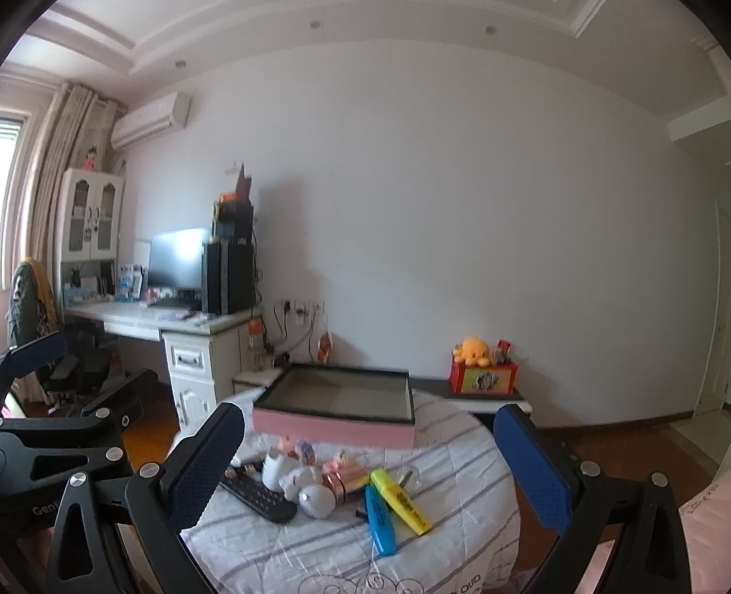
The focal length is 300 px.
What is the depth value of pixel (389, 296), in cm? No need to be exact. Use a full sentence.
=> Pixel (389, 296) appears at a camera distance of 158 cm.
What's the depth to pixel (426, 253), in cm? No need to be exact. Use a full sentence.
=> Pixel (426, 253) appears at a camera distance of 154 cm.
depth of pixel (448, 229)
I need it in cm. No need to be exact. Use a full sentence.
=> Relative to the camera, pixel (448, 229) sits at a depth of 152 cm.
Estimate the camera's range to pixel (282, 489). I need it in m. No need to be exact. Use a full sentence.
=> Seen from the camera, pixel (282, 489) lies at a depth of 0.31 m.
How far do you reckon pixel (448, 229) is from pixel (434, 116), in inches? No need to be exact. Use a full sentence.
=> Measured in 3D, the distance from pixel (448, 229) to pixel (434, 116) is 27 in.
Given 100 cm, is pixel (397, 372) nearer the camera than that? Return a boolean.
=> True
